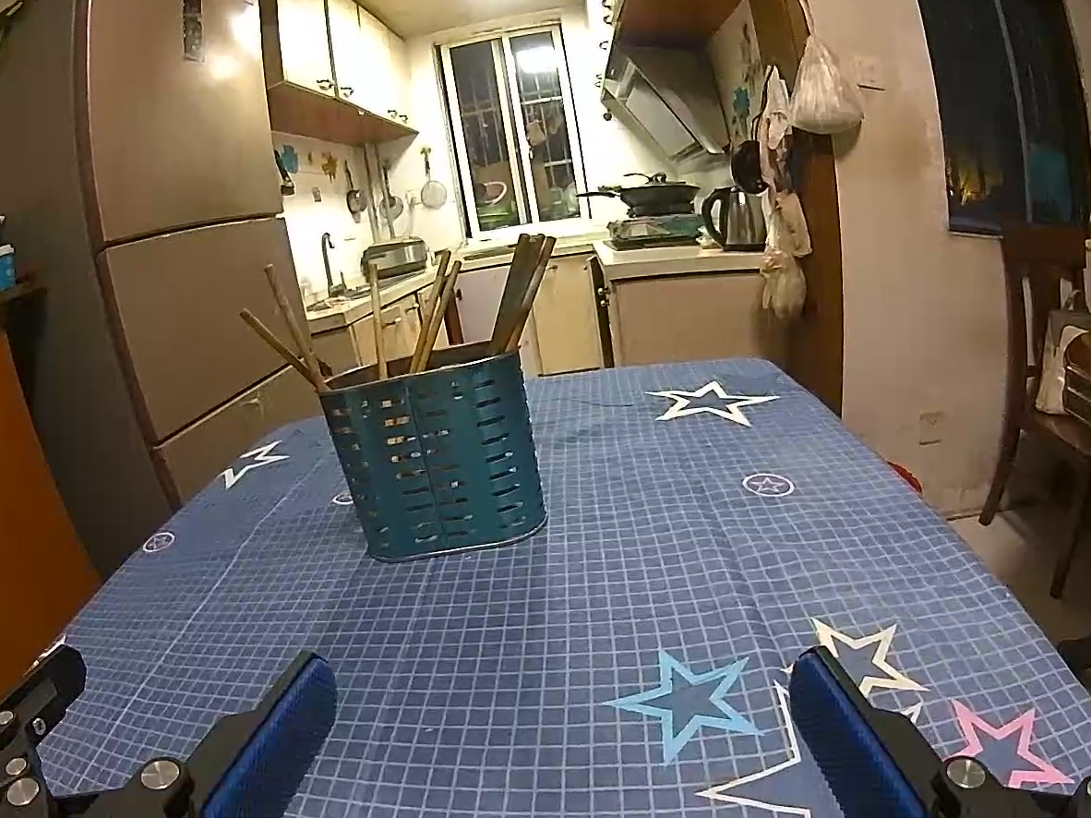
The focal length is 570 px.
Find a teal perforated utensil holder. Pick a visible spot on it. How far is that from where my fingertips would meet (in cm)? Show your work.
Where the fingertips would meet: pixel (564, 644), depth ~ 12.9 cm
Teal perforated utensil holder: pixel (436, 452), depth ~ 39.3 cm
Forward = object depth - fingertip depth = 39.3 - 12.9 = 26.4 cm
Right of the fingertips ~ -8.8 cm
Down from the fingertips ~ -6.1 cm
Distance = sqrt(forward**2 + right**2 + down**2) = sqrt(26.4**2 + (-8.8)**2 + (-6.1)**2) = 28.5 cm
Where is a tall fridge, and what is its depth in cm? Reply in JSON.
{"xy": [170, 235], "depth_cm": 76.0}
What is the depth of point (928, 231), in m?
1.150
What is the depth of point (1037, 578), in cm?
118.2
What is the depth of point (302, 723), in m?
0.094
